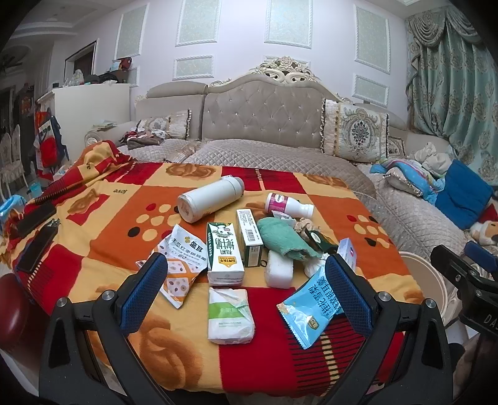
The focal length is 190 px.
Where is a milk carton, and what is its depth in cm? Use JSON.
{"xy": [225, 266], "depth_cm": 25.4}
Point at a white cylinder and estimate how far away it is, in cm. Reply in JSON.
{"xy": [198, 203], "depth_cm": 37.6}
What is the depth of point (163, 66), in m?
1.618
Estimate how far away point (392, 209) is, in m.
0.968
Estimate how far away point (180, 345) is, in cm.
17.5
